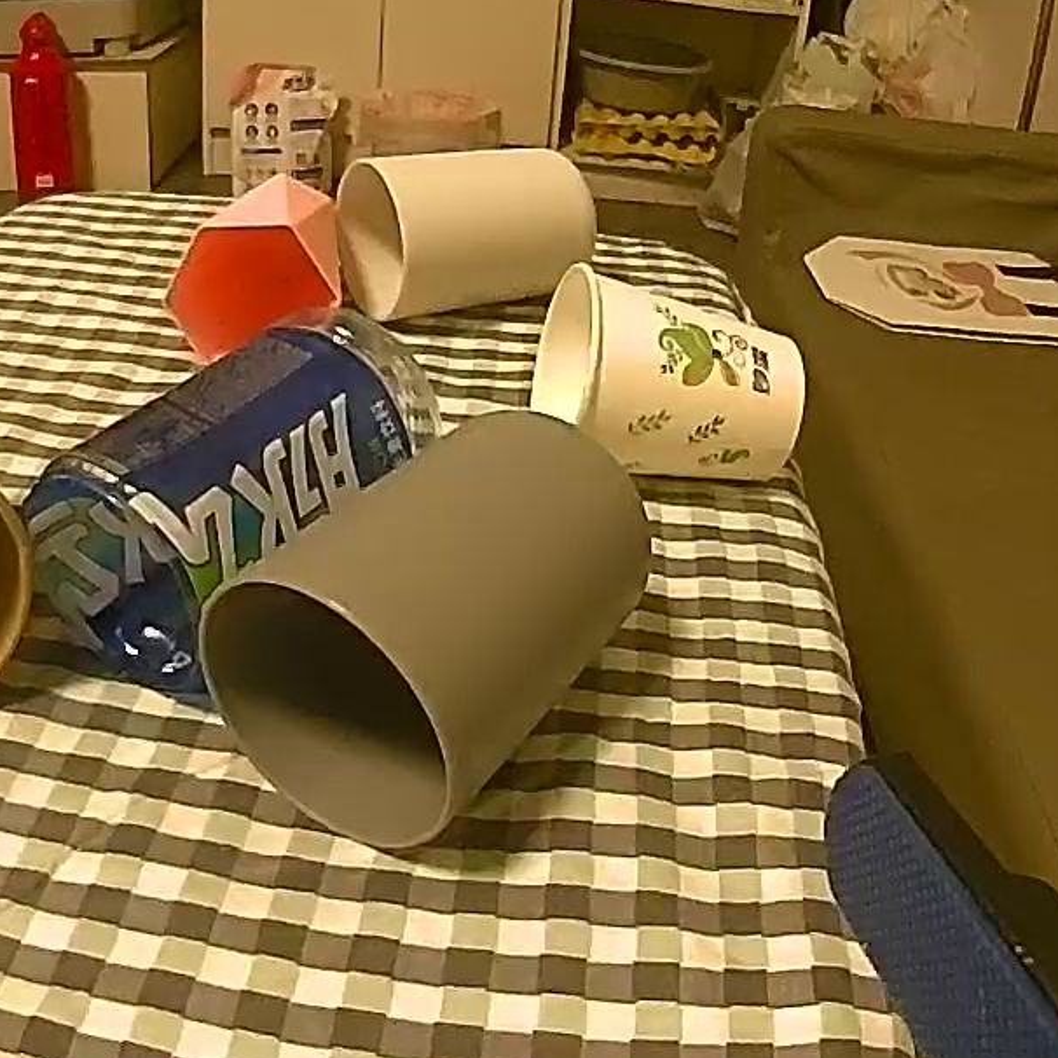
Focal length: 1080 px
### If the image were rotated 90 degrees clockwise, would the grey cup at [398, 650] be above or below the white cup at [669, 390]?
Above

### Suppose someone exchanges the positions of the grey cup at [398, 650] and the white cup at [669, 390]; where would the grey cup at [398, 650] sit relative to the white cup at [669, 390] in the photo, left or right?
Right

